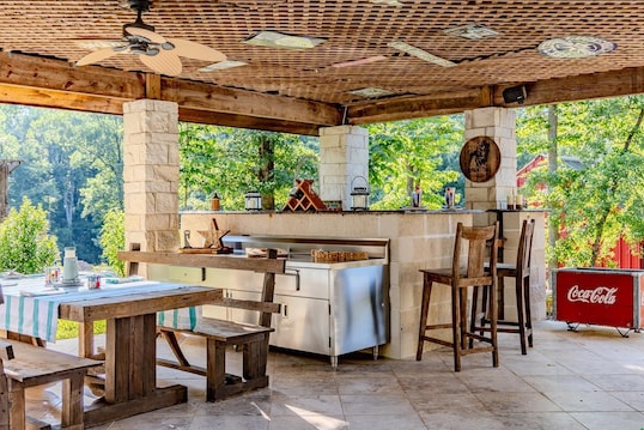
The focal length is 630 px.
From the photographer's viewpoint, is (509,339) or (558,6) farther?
(509,339)

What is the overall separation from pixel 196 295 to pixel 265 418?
0.83 metres

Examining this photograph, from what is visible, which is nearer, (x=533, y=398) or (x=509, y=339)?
(x=533, y=398)

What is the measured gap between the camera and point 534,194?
10161 millimetres

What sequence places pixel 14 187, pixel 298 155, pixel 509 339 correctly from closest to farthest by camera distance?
pixel 509 339 → pixel 298 155 → pixel 14 187

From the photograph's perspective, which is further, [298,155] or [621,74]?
[298,155]

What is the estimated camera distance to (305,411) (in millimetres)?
3869

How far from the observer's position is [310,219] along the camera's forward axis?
5.84 metres

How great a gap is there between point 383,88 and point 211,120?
2.52 meters

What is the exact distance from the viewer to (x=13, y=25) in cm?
452

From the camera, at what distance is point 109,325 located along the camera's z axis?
3647 millimetres

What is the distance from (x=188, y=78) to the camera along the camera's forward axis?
648cm

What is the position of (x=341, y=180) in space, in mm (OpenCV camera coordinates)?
(266, -469, 8514)

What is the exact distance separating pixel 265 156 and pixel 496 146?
18.3 feet

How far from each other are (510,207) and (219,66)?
3443mm

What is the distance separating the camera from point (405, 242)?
5.25m

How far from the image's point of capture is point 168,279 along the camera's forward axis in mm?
6195

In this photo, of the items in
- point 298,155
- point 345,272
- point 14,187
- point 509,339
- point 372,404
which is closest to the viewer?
point 372,404

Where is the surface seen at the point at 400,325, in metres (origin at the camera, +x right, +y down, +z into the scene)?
(0.65, 0.91, 5.27)

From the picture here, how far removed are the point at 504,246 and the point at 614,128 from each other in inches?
163

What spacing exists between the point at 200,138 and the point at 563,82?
264 inches

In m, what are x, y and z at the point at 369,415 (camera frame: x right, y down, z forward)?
(0.28, 1.19, 3.79)

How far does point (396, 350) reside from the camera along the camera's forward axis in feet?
17.3
